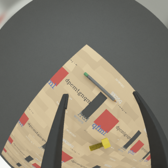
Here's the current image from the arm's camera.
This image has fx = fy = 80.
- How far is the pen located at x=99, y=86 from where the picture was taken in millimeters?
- 166 millimetres
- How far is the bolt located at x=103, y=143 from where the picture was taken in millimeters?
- 138 millimetres
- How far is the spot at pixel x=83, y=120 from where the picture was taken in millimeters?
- 165 millimetres
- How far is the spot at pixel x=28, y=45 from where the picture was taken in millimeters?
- 1151 millimetres
